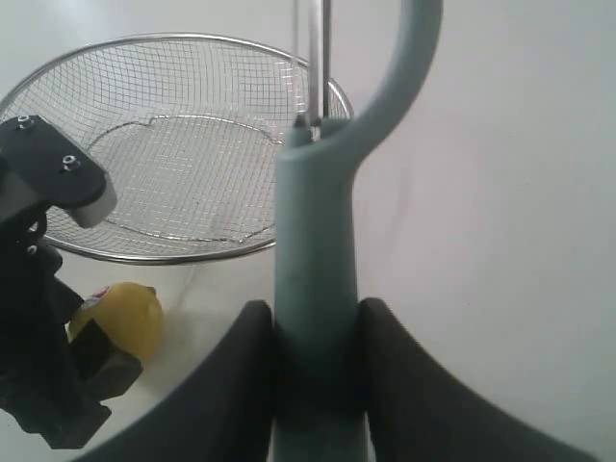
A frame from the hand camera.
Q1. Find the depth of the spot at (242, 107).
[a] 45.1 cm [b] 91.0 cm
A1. a

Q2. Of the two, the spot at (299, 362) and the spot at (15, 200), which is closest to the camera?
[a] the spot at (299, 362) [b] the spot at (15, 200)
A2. a

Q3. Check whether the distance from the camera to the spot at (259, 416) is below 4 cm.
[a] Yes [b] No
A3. b

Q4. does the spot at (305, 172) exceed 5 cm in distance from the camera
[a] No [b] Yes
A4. b

